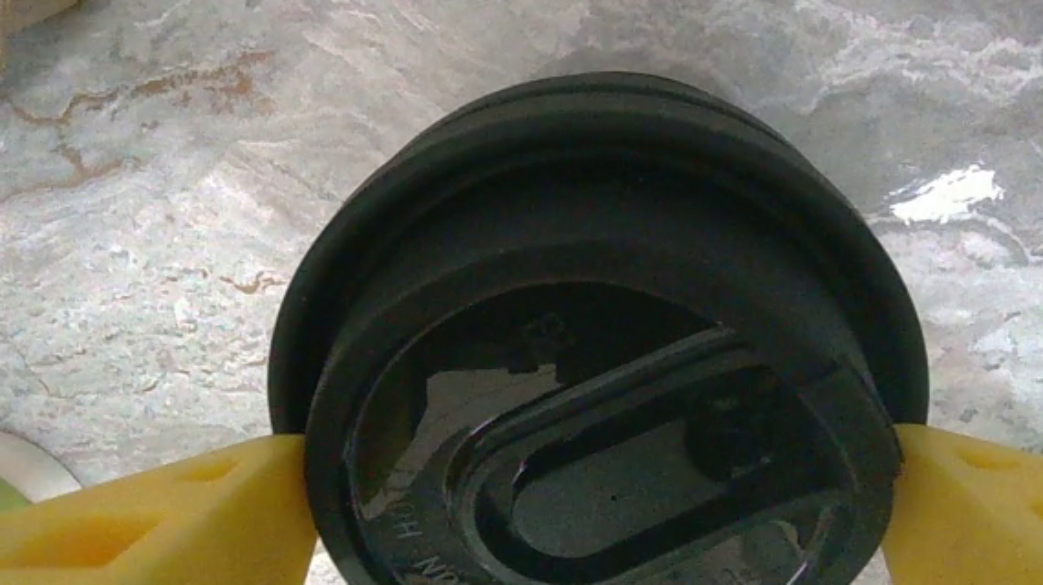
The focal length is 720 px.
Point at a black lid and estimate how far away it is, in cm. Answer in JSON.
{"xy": [595, 366], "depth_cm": 8.0}
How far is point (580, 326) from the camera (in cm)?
7.8
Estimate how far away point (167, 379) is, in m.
0.187
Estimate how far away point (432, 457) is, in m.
0.085
